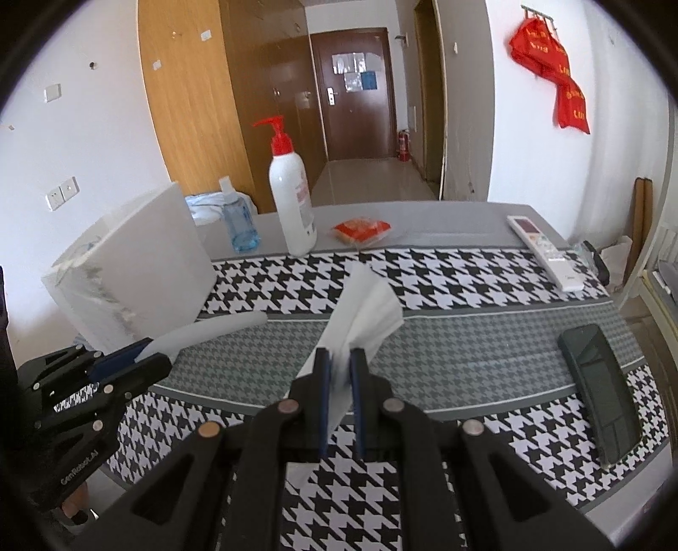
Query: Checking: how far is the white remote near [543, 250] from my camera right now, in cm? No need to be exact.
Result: ~29 centimeters
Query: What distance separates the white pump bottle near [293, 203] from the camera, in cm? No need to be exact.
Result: ~32 centimeters
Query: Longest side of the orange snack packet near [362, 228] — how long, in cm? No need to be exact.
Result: ~8 centimeters
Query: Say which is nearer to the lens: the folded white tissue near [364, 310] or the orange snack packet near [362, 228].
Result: the folded white tissue
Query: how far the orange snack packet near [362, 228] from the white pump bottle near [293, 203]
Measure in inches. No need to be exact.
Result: ~4 inches
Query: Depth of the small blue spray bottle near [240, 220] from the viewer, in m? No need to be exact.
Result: ~0.38 meters
